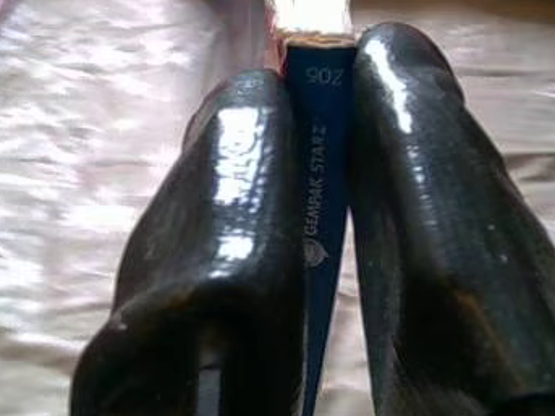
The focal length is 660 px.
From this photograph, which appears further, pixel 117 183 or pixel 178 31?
pixel 178 31

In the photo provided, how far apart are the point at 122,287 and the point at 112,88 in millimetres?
819

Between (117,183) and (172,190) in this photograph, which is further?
(117,183)

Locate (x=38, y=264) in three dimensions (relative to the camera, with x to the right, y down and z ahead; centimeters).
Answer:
(-23.0, 5.4, 62.6)

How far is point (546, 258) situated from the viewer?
0.071 m

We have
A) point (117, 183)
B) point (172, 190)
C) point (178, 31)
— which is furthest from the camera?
point (178, 31)

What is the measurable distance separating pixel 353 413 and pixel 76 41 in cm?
69.7

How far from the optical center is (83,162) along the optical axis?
74.1 centimetres

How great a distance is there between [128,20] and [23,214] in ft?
1.399

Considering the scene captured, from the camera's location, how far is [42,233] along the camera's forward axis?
65.7 cm

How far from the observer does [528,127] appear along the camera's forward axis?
0.759 m

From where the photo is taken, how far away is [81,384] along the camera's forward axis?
73 mm

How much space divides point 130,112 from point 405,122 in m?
0.772

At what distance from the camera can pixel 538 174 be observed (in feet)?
2.290

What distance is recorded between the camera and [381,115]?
0.075m

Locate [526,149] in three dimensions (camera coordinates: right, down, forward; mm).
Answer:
(287, -67, 728)

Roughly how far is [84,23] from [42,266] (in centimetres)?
49.3

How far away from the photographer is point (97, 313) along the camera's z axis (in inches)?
22.77

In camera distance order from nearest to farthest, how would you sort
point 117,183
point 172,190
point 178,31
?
point 172,190, point 117,183, point 178,31

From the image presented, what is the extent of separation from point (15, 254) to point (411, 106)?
24.67 inches

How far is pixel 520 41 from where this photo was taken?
897 mm

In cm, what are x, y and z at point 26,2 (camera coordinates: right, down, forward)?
(-40.6, -33.2, 103.1)

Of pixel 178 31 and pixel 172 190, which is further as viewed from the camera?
pixel 178 31
